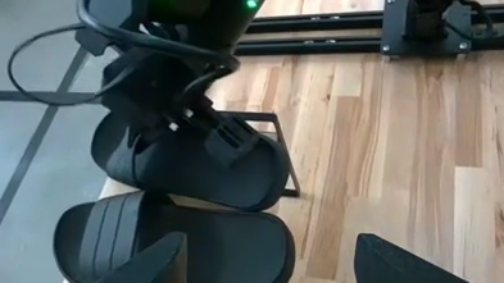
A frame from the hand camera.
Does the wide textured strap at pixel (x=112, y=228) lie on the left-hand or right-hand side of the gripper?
Left.
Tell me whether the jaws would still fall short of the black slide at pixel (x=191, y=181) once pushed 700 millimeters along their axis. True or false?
False.
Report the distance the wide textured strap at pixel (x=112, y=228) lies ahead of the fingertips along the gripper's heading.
About 10.5 inches.
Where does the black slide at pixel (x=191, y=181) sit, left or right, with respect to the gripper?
Left.
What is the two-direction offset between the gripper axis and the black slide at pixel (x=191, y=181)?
2.5 inches left, 3.6 inches down.
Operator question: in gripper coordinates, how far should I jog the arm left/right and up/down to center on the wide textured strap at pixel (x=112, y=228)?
5.4 inches left, 4.9 inches down.
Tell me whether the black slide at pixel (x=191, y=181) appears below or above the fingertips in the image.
Above.
